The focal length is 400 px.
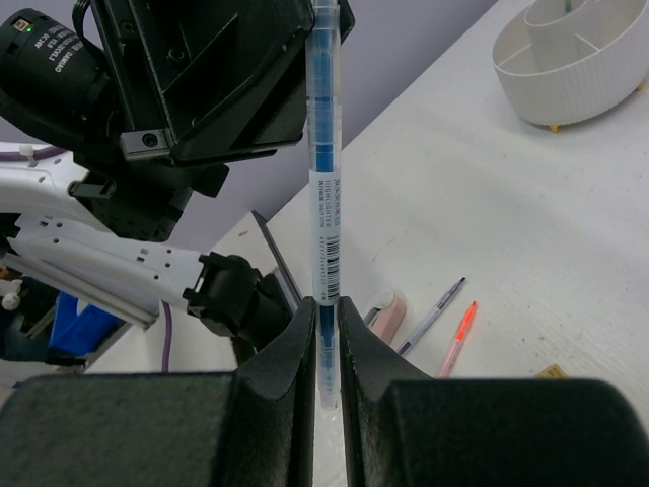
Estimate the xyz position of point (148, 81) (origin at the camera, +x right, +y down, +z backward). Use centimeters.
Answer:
(-7.6, -6.9, -16.2)

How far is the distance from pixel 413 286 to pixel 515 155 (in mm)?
205

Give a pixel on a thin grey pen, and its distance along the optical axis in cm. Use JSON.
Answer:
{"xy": [431, 317], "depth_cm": 43.0}

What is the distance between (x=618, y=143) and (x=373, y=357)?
45.8 centimetres

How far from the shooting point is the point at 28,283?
1.28 m

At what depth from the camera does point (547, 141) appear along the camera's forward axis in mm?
469

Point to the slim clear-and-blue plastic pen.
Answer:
[325,172]

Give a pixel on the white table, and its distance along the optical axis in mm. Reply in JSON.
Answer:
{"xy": [526, 224], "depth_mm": 427}

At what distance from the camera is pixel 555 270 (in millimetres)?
383

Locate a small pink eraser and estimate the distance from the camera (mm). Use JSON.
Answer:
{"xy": [387, 311], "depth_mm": 446}

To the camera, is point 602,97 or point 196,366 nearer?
point 602,97

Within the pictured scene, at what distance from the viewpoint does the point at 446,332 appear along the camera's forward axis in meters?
0.42

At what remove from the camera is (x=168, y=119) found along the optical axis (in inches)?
6.03

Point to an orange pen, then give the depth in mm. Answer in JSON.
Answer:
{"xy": [458, 340], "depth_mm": 399}

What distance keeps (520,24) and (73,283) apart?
0.78 meters

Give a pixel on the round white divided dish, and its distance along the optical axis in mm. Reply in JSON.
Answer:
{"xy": [568, 89], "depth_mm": 406}

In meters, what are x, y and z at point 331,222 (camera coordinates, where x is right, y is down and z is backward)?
(0.000, -0.009, -0.130)

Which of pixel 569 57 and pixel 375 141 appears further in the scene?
pixel 375 141

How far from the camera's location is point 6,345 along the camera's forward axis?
4.499 ft

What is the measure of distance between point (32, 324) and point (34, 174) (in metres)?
1.32

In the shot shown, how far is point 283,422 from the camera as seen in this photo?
45 mm

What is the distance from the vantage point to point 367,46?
69.6cm

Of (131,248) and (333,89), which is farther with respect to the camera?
(131,248)
